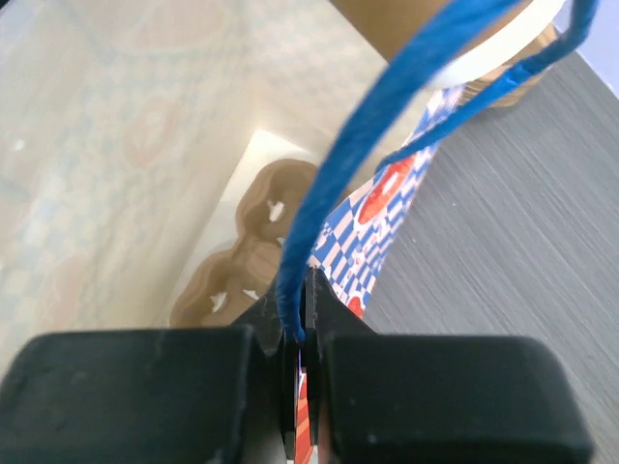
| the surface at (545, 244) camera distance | 42.3 centimeters. |
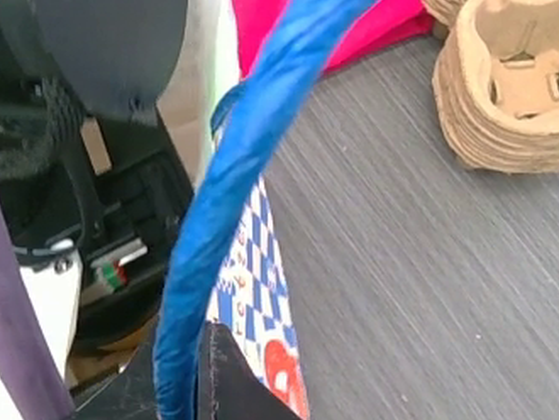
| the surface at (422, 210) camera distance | 46.5 centimeters. |
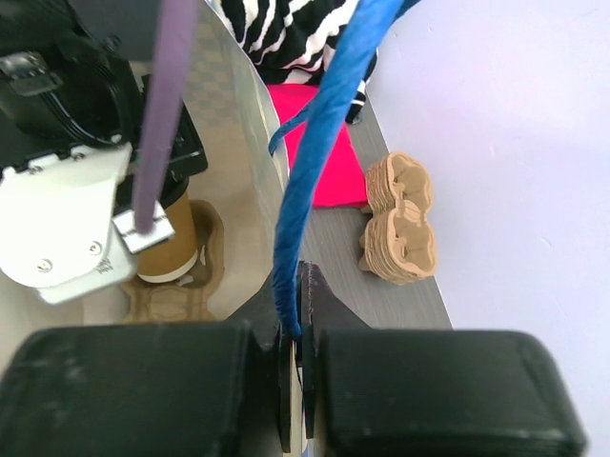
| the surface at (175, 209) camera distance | 31.0 centimeters. |
